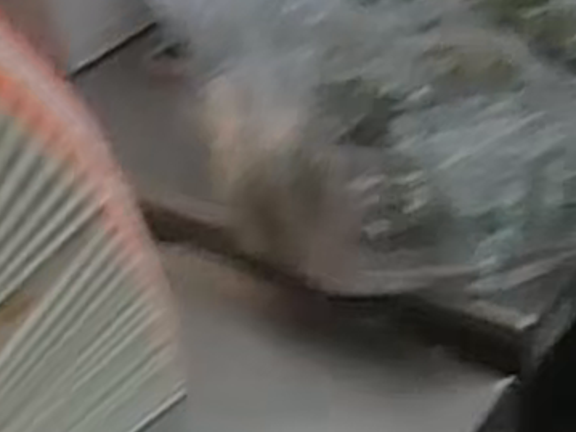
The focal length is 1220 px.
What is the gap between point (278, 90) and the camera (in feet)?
2.039

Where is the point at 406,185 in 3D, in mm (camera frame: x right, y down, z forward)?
(58, -15, 595)

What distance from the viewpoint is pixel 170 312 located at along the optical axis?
591 millimetres

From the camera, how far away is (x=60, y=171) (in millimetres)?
501

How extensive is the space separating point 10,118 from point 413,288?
0.221 metres

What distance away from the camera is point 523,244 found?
0.590m

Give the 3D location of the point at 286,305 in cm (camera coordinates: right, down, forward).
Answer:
(-0.1, 4.7, 64.1)

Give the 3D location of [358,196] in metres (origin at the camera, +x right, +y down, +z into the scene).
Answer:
(0.035, -0.009, 0.598)

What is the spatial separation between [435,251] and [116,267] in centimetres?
15.3

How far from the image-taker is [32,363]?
0.529m

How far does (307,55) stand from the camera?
630mm

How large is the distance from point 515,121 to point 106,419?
243 mm

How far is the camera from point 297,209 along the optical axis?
1.975 feet

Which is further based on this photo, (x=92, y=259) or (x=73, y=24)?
(x=73, y=24)

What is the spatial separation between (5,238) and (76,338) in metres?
0.073

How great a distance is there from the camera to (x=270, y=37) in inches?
24.62

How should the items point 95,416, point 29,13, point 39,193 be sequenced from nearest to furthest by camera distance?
1. point 39,193
2. point 95,416
3. point 29,13

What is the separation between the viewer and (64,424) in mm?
555

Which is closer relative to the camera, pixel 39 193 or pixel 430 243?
pixel 39 193

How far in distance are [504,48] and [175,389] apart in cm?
24.6

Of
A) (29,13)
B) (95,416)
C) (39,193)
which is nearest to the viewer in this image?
(39,193)

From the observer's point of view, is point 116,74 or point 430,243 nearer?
point 430,243

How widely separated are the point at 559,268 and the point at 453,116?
92 mm
